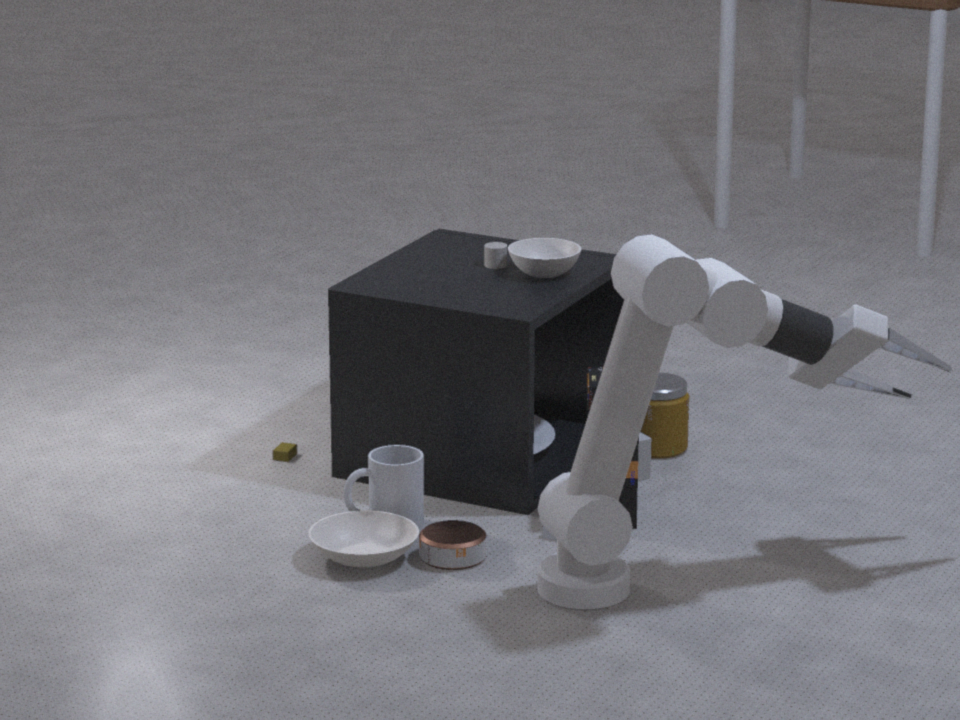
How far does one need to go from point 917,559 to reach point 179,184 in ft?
6.843

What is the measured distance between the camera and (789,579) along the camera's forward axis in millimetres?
3171

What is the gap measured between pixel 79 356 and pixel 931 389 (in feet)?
4.260

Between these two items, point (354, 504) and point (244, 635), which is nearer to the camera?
point (244, 635)

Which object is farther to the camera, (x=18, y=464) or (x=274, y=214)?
(x=274, y=214)

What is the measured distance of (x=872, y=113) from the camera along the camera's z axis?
541.3cm

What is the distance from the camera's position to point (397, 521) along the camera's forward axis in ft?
10.733

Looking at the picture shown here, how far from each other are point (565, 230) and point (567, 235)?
0.031 m

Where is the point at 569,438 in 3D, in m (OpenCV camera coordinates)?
(0.125, 0.110, 3.585)

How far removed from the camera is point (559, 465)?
3489 millimetres

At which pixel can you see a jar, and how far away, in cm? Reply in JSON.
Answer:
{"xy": [668, 417], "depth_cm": 352.7}

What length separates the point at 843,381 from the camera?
3.227 meters

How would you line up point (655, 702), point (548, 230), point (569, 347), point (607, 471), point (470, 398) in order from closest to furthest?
point (655, 702), point (607, 471), point (470, 398), point (569, 347), point (548, 230)

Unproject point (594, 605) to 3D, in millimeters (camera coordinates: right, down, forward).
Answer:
(138, 295, 3080)

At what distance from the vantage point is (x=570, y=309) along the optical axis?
359.2 cm

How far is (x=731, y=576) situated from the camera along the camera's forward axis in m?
3.180

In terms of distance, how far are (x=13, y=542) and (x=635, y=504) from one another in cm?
79.9

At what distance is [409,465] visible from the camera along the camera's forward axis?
3273 mm
